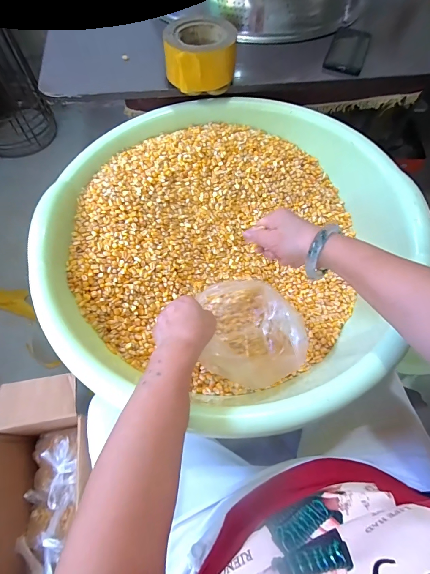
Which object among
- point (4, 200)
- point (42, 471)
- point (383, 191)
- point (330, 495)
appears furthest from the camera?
point (4, 200)

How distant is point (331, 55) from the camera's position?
0.617 meters

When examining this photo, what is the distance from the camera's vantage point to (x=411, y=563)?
160mm

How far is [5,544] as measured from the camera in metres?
0.547

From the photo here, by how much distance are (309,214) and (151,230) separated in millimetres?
308

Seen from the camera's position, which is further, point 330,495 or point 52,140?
point 52,140

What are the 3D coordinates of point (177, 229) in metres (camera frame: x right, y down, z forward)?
(-0.067, -0.102, 0.526)

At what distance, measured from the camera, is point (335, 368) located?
46.5 cm

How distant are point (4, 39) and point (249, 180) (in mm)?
1375

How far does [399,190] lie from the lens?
446 millimetres

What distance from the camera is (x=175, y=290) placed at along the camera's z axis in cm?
50.0

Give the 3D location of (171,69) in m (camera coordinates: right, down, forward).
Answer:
(-0.077, -0.381, 0.517)

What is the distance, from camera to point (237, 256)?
22.01 inches

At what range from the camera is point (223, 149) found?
0.559 meters

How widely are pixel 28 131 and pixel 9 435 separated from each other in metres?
1.266

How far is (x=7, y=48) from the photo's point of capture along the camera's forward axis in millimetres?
1222

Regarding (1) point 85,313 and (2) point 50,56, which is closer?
(1) point 85,313

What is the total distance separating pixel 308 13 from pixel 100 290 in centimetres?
76.3

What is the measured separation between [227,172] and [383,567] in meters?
0.551

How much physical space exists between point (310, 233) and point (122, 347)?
0.310 m

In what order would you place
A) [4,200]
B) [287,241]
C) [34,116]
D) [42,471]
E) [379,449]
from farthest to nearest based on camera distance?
[34,116], [4,200], [42,471], [379,449], [287,241]

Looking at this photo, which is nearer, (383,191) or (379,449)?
(379,449)

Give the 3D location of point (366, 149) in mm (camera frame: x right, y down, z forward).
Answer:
(256, -232, 498)
